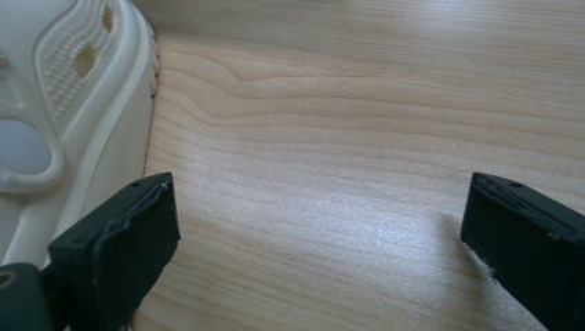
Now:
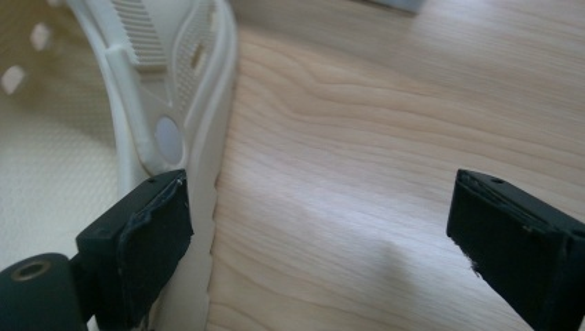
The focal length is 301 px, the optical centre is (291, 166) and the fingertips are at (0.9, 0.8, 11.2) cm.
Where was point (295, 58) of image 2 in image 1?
[217, 59]
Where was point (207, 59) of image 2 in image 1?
[104, 64]
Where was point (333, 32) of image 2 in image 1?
[258, 26]
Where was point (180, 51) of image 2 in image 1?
[49, 51]
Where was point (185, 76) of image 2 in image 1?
[62, 79]
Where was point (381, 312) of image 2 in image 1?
out of view
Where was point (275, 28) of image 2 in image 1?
[196, 32]
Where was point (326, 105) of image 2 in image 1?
[249, 104]
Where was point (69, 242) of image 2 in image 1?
out of view
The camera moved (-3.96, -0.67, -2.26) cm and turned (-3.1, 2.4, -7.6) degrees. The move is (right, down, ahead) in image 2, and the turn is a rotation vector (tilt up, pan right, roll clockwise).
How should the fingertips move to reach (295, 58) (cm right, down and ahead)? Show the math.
In image 1: (217, 59)
Lens distortion: small
Corrected for the turn = (217, 59) rotated by (3.1, -2.4, 7.6) degrees = (218, 29)
Disparity in x = 218 − 295 = -77 px
Pixels from centre = 218 − 291 = -73 px
Depth = (focal length × move right − pixels from centre × move ahead) ÷ disparity = (301 × (-3.96) − (-73) × (-2.26)) ÷ (-77) = (-1191.96 − 164.98) ÷ (-77) = -1356.94 ÷ (-77) = 17.6 cm
Right of the camera = (x − centre x) × depth ÷ focal length = (295 − 291) × 17.6 ÷ 301 = 0.2 cm
Down from the camera = (y − centre y) × depth ÷ focal length = (58 − 166) × 17.6 ÷ 301 = -6.3 cm
Offset = (right, down, depth) − fingertips = (0.2, -6.3, 17.6) − (0.9, 0.8, 11.2) = (-0.7, -7.1, 6.4) cm
Between the fingers? no
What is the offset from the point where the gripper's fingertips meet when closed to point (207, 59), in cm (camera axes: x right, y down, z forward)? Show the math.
In image 1: (104, 64)
Lens distortion: small
Corrected for the turn = (104, 64) rotated by (3.1, -2.4, 7.6) degrees = (99, 16)
Disparity in x = 99 − 207 = -108 px
Pixels from centre = 99 − 291 = -192 px
Depth = (focal length × move right − pixels from centre × move ahead) ÷ disparity = (301 × (-3.96) − (-192) × (-2.26)) ÷ (-108) = (-1191.96 − 433.92) ÷ (-108) = -1625.88 ÷ (-108) = 15.1 cm
Right of the camera = (x − centre x) × depth ÷ focal length = (207 − 291) × 15.1 ÷ 301 = -4.2 cm
Down from the camera = (y − centre y) × depth ÷ focal length = (59 − 166) × 15.1 ÷ 301 = -5.4 cm
Offset = (right, down, depth) − fingertips = (-4.2, -5.4, 15.1) − (0.9, 0.8, 11.2) = (-5.1, -6.2, 3.9) cm
Between the fingers? no
